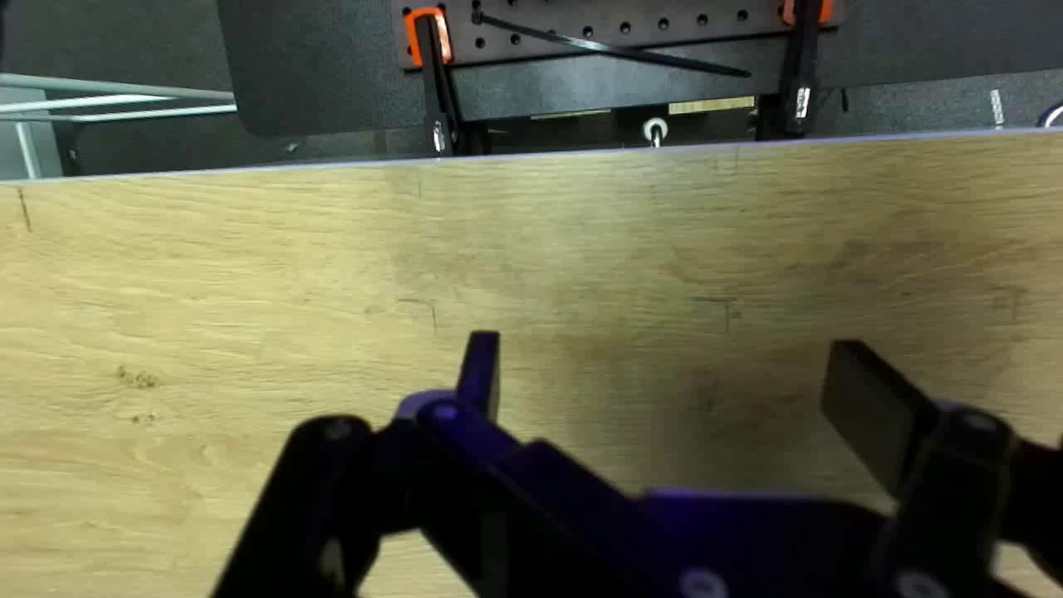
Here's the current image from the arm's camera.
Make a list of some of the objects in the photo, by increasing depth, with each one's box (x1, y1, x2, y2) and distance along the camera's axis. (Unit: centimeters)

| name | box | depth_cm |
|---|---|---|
| black orange clamp | [781, 0, 834, 137] | 38.6 |
| black orange clamp | [404, 7, 465, 157] | 40.3 |

